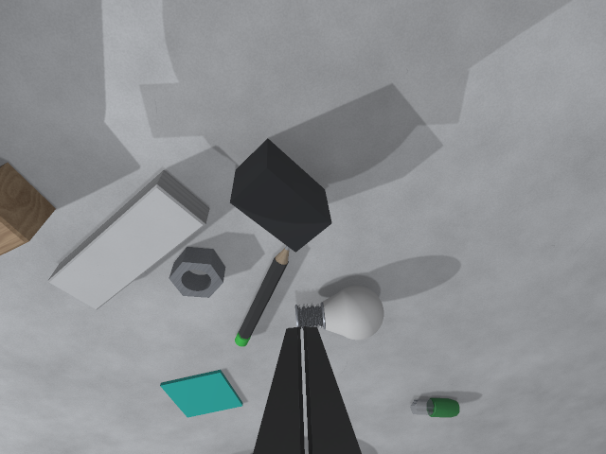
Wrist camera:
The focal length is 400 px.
Q: The plug seen at 436,407 is how far from the camera?
A: 31.9 centimeters.
Q: The tile seen at 202,393 is how far from the camera?
A: 30.3 centimeters.
Q: The block seen at 280,197 is how far from the camera?
A: 17.2 centimeters.
